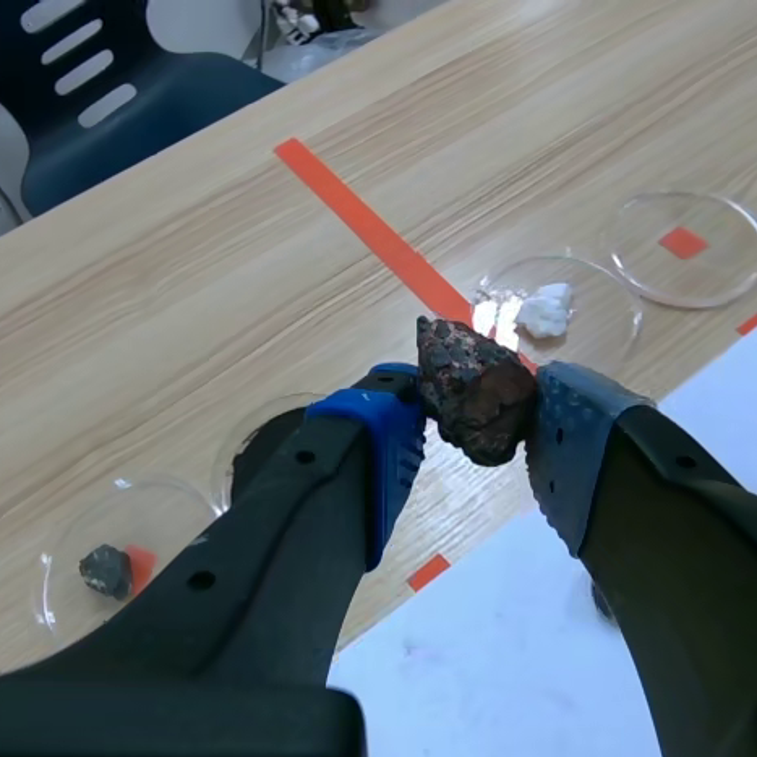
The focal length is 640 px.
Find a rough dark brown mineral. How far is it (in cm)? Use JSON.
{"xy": [475, 384], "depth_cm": 13.5}
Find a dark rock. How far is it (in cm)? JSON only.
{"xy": [104, 571], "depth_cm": 29.2}
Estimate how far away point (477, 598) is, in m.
0.284
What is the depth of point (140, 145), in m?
1.021
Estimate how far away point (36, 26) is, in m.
0.905
